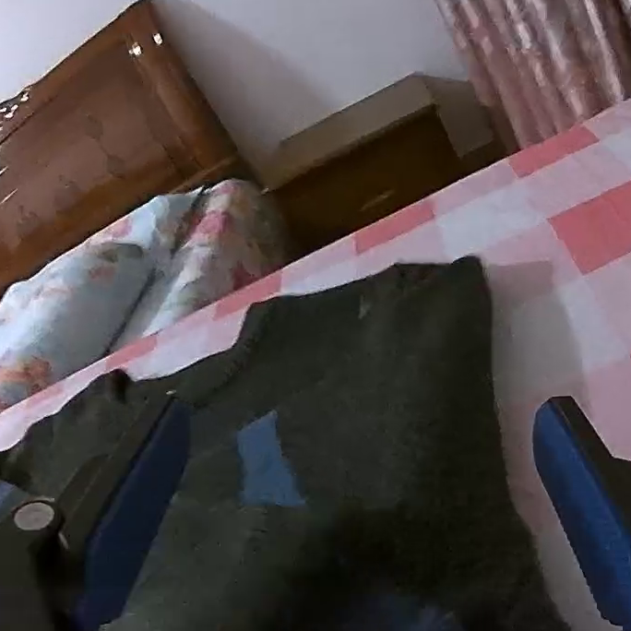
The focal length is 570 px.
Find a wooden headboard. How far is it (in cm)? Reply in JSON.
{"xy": [115, 127], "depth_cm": 154.5}
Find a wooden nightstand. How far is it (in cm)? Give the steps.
Location: (382, 152)
Edge pixels: (278, 205), (442, 123)
Size in the image = √((442 - 278)² + (205 - 123)²) = 183 px
Real size ≈ 44.3 cm
Distance = focal length × real size / size in the image = 570 × 44.3 / 183 = 138.0 cm
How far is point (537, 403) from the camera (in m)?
0.19
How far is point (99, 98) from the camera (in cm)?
151.6
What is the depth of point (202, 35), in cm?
151.4
